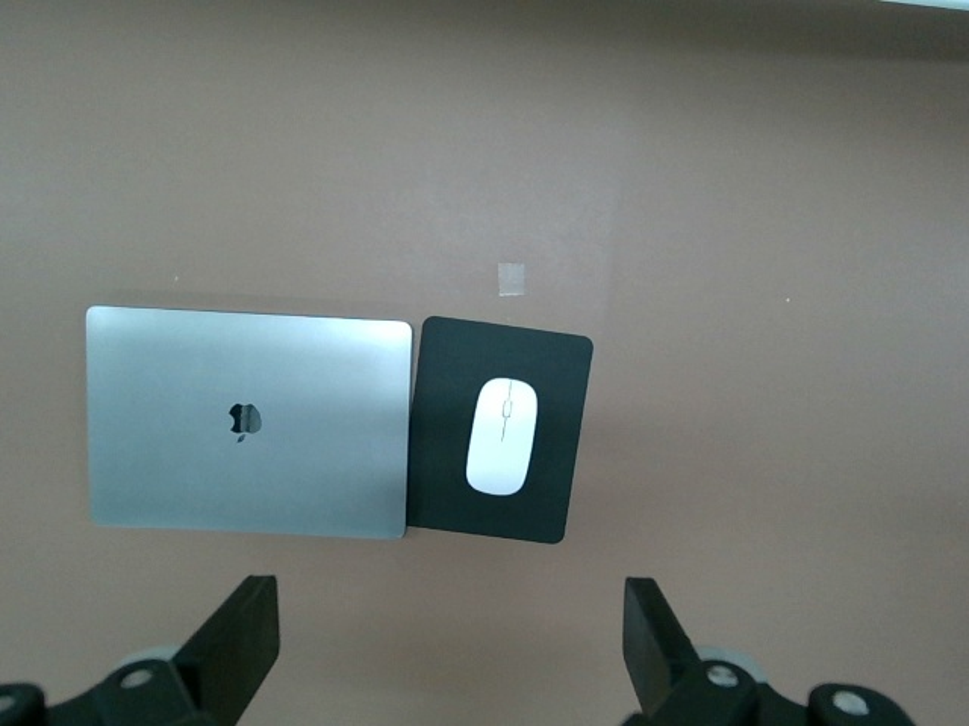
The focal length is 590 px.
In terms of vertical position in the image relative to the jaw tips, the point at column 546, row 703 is further down.
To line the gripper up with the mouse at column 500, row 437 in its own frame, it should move 0.020 m to the right and 0.039 m down.
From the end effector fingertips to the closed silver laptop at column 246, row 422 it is 0.446 m.
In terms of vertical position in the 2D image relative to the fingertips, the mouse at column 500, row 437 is further up.
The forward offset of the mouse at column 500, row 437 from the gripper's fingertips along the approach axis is 0.399 m.
